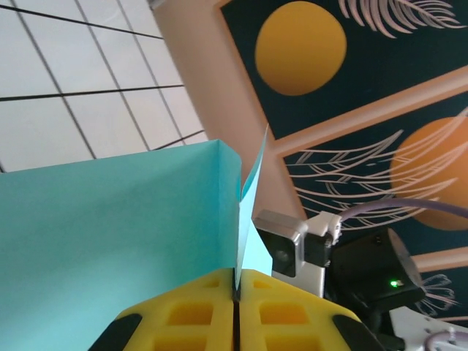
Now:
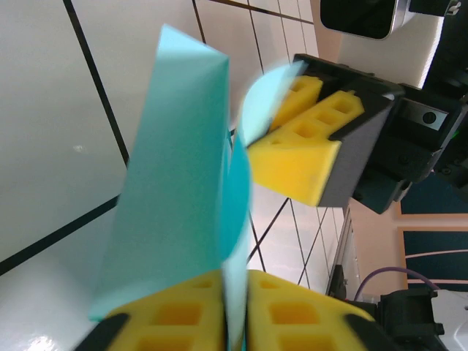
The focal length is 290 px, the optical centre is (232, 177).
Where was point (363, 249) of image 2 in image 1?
hidden
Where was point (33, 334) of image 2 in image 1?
out of view
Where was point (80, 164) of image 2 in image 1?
out of view
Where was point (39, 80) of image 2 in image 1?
out of view
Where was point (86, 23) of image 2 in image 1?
out of view
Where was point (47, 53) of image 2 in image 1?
out of view
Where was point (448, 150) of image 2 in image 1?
hidden
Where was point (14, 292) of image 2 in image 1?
out of view
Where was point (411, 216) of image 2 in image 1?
hidden
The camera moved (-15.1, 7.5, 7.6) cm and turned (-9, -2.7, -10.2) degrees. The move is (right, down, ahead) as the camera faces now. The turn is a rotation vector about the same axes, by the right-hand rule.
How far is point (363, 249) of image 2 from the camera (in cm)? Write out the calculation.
In image 1: hidden, so can't triangulate
Depth by eye ≈ 72.9 cm
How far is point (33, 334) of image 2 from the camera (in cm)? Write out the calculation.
In image 1: out of view, so can't triangulate
Depth by eye ≈ 9.9 cm
